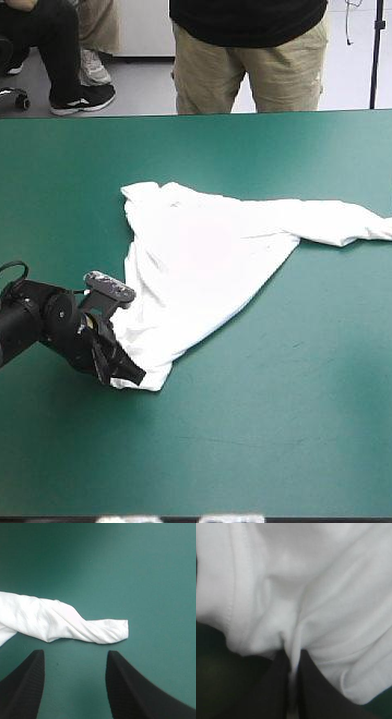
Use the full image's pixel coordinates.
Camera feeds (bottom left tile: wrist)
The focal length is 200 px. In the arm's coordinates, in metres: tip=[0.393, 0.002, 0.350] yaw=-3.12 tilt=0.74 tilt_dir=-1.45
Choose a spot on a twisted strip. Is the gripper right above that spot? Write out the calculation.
Twisted strip: pixel (106, 630)
Spot straight below the gripper: (85, 682)
Error right in the picture ≈ 0.041 m
Error up in the picture ≈ 0.094 m
Picture right, in the arm's axes = (cos(yaw), sin(yaw)) = (cos(-3.12), sin(-3.12)) = (-1.000, -0.022)
Picture up, in the arm's axes = (-sin(yaw), cos(yaw)) = (0.022, -1.000)
Move = error right × picture right + error up × picture up = 0.041 × (-1.000, -0.022) + 0.094 × (0.022, -1.000) = (-0.039, -0.095) m
Target = tip + move = (0.393, 0.002) + (-0.039, -0.095) = (0.354, -0.093) m
Length of the move = √((-0.039)² + (-0.095)²) = 0.103 m
Lined up (within 0.02 m)? 0.103 ≥ 0.02, so no
